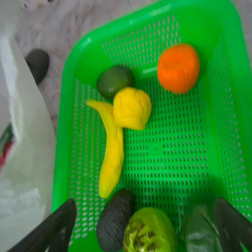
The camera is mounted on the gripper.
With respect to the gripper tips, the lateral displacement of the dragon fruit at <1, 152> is 28.9 centimetres left.
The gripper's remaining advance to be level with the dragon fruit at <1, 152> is 16.3 centimetres.
